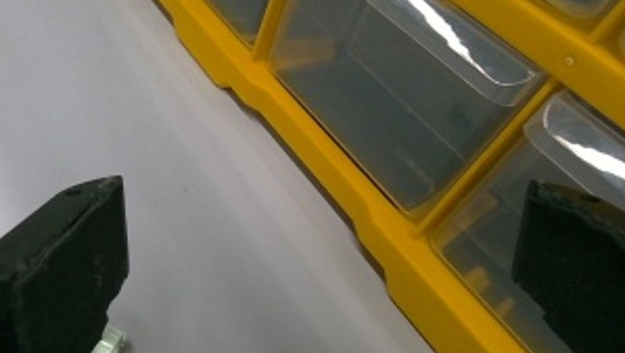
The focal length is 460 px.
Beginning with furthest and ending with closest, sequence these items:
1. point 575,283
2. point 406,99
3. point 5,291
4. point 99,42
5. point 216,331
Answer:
point 99,42
point 406,99
point 216,331
point 575,283
point 5,291

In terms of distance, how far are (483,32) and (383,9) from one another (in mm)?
36

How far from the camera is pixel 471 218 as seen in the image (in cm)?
17.4

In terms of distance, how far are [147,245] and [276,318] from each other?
0.187 ft

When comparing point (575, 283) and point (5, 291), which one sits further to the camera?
point (575, 283)

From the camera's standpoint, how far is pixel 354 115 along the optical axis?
0.203 metres

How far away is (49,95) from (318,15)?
0.131 meters

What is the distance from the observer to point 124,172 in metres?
0.190

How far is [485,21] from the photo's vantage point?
0.147m

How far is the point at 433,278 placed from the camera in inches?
7.16

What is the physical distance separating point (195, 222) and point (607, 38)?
6.01 inches

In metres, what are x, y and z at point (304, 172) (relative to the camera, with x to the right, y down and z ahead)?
(-0.005, -0.002, 0.229)

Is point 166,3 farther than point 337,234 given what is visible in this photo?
Yes

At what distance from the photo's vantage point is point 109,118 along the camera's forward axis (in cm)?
20.7

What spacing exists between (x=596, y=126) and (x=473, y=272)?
7.3 centimetres

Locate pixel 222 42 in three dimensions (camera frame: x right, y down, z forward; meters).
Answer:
(-0.049, -0.072, 0.239)

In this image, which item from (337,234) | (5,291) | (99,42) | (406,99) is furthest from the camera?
(99,42)

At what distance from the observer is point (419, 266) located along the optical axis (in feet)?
0.603

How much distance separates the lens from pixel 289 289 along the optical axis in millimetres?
183

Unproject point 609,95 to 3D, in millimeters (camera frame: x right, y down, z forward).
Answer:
(80, -22, 129)

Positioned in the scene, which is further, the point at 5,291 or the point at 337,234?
the point at 337,234

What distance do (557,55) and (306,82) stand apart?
0.112 m

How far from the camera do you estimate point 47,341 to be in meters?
0.063
